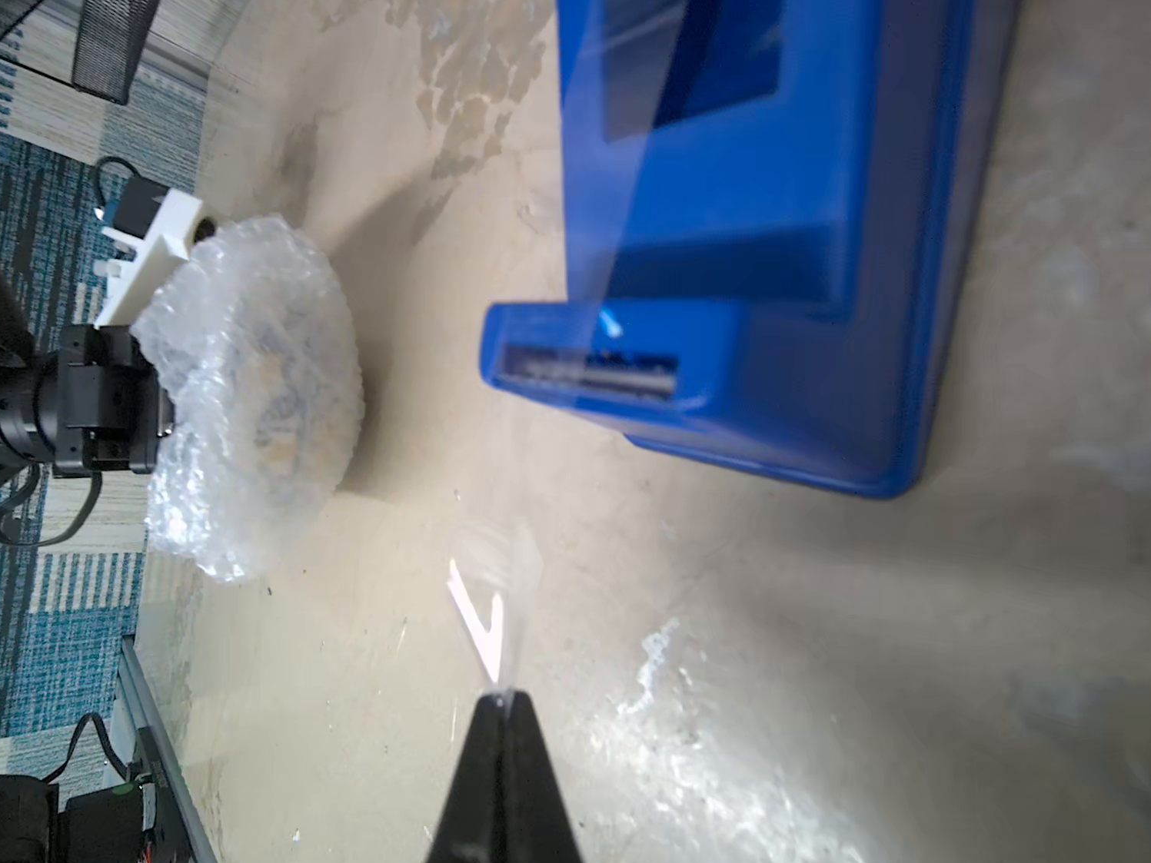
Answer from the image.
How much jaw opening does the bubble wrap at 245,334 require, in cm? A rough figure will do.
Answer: ~6cm.
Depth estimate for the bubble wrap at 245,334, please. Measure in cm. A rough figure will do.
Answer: ~17cm.
